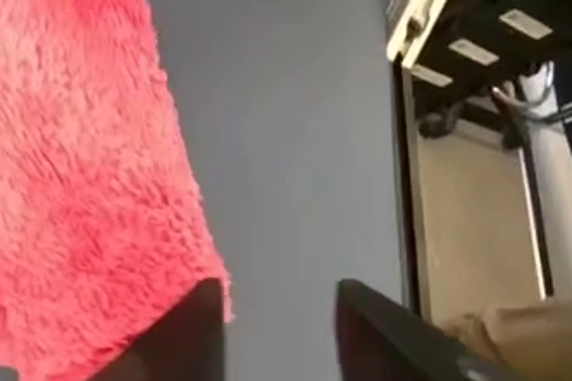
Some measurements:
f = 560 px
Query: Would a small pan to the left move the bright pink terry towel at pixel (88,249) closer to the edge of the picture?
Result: no
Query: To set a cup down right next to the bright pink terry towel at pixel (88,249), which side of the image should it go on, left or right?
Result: left
